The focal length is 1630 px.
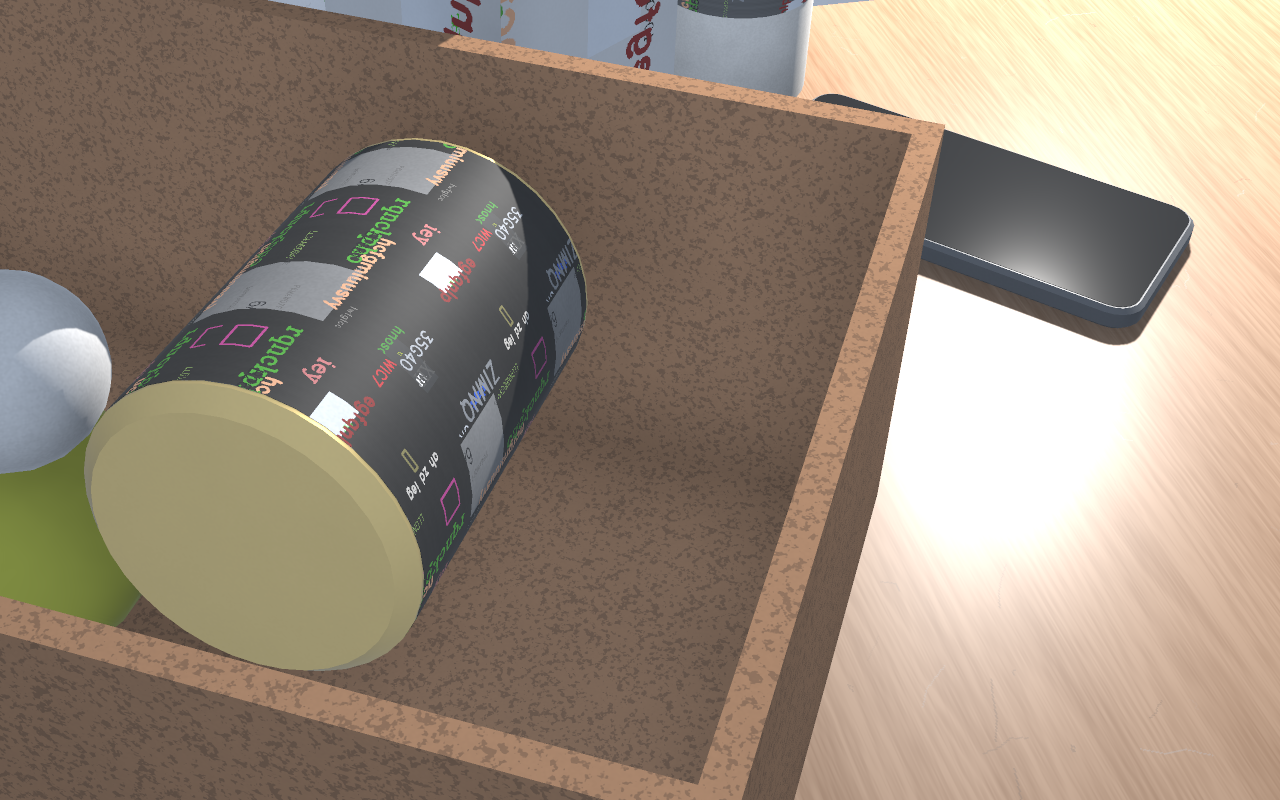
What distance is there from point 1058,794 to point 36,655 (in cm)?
23.7

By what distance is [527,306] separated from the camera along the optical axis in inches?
14.31

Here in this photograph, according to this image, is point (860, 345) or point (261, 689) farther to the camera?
point (860, 345)

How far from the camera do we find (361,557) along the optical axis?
314mm

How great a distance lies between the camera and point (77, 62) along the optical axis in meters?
0.432

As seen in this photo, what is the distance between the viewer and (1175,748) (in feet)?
1.291

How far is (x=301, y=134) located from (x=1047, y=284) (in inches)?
9.42

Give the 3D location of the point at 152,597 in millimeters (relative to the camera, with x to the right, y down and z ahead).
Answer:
(-102, 41, 341)

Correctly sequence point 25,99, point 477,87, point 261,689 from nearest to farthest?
1. point 261,689
2. point 477,87
3. point 25,99

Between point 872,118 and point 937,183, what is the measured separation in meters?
0.188

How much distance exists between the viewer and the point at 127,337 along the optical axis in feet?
1.610

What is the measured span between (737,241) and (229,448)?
150 mm

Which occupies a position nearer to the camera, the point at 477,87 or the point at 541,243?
the point at 541,243

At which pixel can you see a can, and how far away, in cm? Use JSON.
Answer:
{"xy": [341, 408], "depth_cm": 30.8}

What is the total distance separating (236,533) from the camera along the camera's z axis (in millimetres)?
321

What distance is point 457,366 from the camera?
336mm

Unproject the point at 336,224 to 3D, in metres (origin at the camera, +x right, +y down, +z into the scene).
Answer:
(-0.065, -0.038, 0.352)

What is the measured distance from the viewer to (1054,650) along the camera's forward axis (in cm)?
41.5
